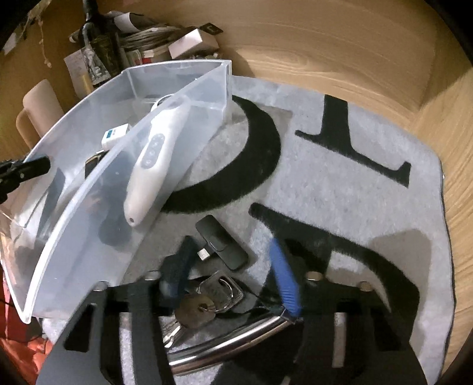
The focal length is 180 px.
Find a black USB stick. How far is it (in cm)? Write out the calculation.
Position in the image: (222, 241)
Opposite edges: (202, 260), (230, 235)
Size in the image = sqrt((230 - 202)^2 + (260 - 235)^2) = 38 px
True size: about 2.5 cm
Depth = focal length * true size / size in the image = 180 * 2.5 / 38 = 11.8 cm
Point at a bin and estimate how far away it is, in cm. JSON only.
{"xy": [177, 94], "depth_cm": 10.7}
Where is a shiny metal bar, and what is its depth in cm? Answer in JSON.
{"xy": [227, 340], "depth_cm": 7.9}
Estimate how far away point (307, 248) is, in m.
0.12
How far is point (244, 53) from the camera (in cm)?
28.3
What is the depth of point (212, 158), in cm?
17.2
